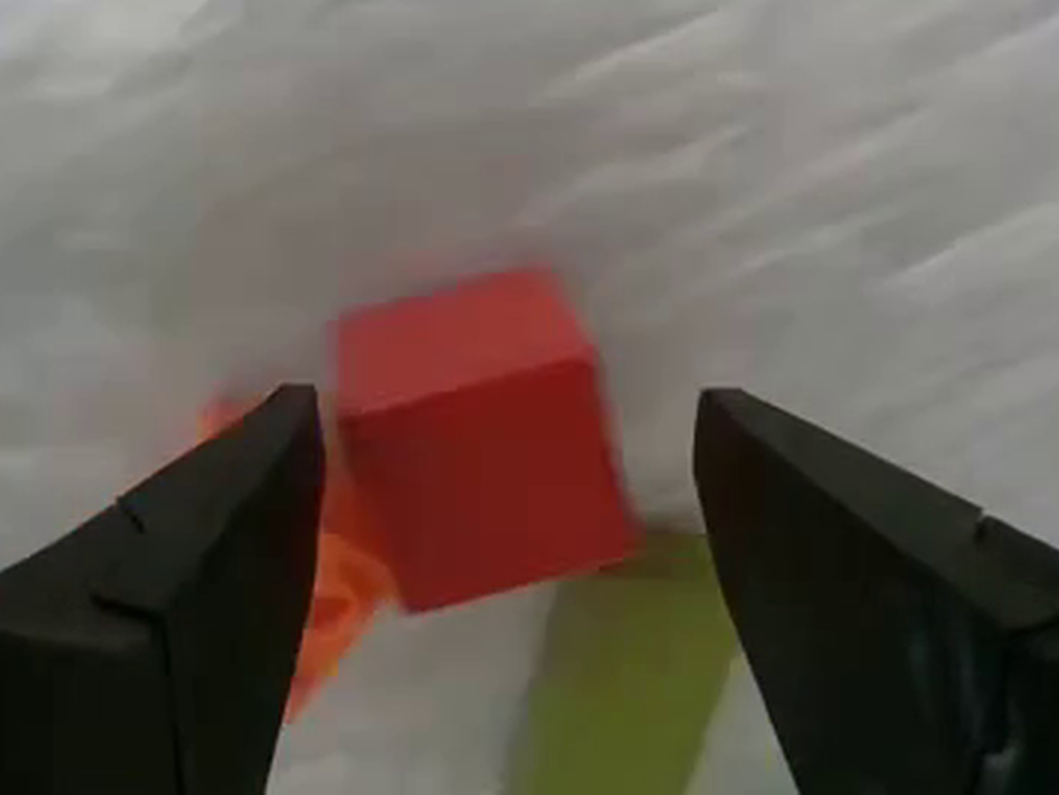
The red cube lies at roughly 4 inches from the camera.
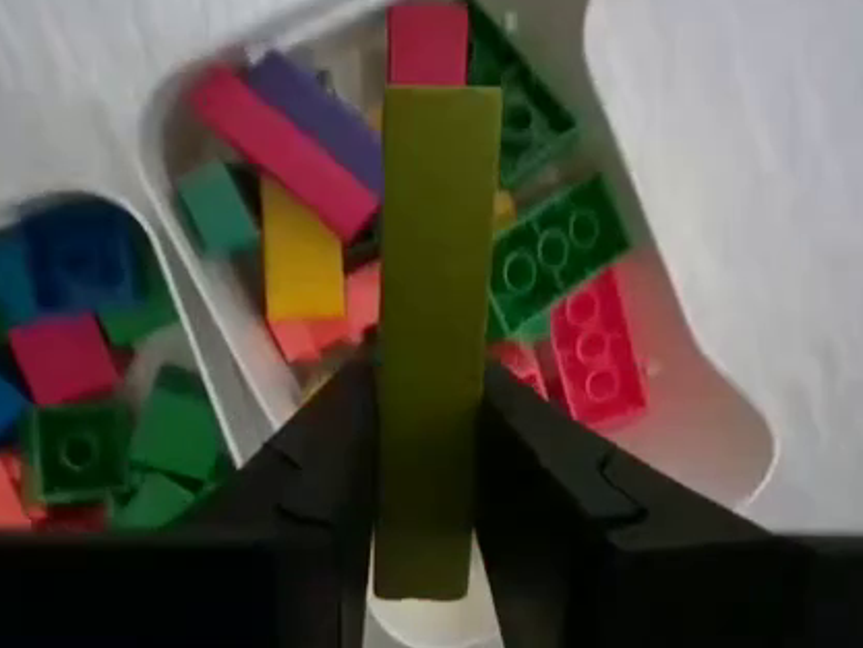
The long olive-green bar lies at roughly 4 inches from the camera.
